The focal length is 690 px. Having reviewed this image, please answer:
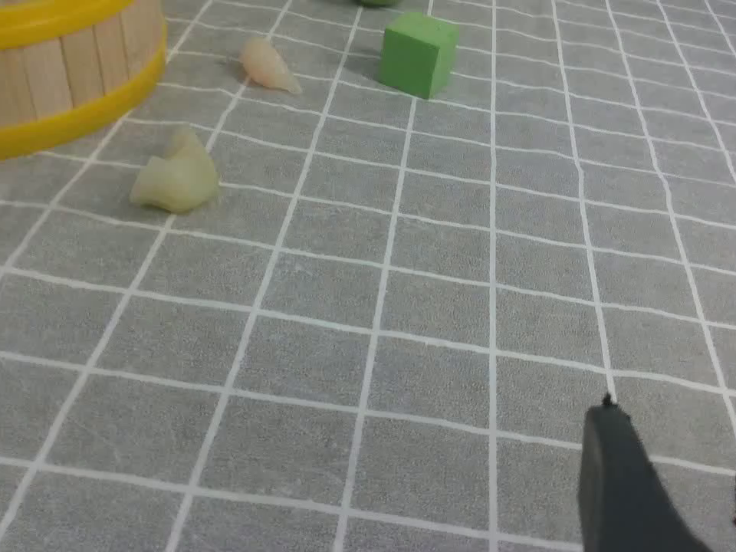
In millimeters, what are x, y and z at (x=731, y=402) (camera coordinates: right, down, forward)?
(154, 54, 287)

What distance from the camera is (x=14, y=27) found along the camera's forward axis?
1.009 ft

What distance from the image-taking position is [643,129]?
450 millimetres

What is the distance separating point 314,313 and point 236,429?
2.52 inches

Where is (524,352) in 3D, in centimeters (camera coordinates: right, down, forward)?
(6.7, 3.3, 29.4)

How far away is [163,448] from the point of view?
0.793 ft

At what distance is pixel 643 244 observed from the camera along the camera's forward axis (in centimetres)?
36.0

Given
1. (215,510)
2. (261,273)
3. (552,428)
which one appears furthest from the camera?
(261,273)

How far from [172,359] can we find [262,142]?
153 mm

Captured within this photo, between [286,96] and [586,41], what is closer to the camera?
[286,96]

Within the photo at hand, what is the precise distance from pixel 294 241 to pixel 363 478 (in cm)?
12.6

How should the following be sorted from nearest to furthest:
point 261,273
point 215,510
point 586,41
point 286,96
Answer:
point 215,510 < point 261,273 < point 286,96 < point 586,41

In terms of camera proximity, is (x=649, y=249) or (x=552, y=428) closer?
(x=552, y=428)

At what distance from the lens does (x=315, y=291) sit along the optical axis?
0.305m

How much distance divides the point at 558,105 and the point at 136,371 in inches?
12.72

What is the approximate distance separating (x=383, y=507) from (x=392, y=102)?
27.0 centimetres

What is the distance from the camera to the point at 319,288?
1.005 feet

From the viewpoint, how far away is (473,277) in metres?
0.324

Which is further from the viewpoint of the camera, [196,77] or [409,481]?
[196,77]

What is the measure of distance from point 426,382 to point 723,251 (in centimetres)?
19.8

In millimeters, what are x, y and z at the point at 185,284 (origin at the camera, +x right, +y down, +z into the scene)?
(-77, 3, 298)

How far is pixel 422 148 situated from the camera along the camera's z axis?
0.399 m

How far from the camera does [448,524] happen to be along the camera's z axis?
0.762 ft
